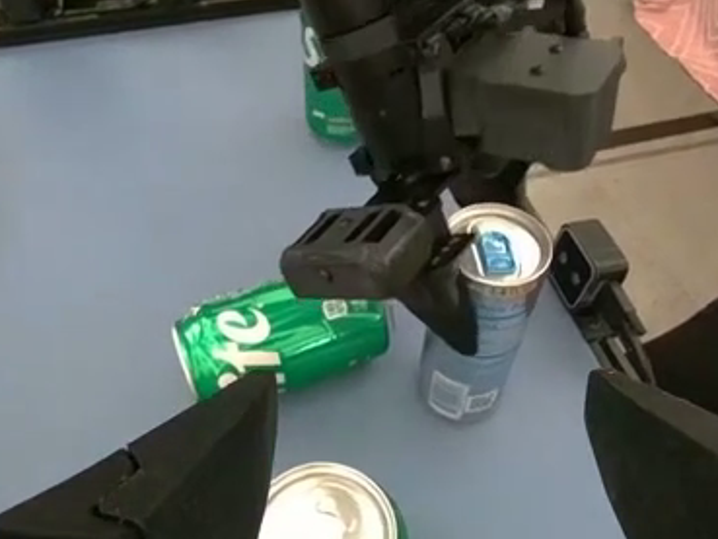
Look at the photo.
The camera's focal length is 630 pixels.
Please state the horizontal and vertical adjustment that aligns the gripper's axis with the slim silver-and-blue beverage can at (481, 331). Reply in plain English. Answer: To center the slim silver-and-blue beverage can at (481, 331) on the tool axis, the gripper moves 4.3 centimetres right and 7.2 centimetres down.
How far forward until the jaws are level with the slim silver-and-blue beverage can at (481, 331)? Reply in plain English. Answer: The remaining forward travel before the fingers are even with the slim silver-and-blue beverage can at (481, 331) is 19.2 centimetres.
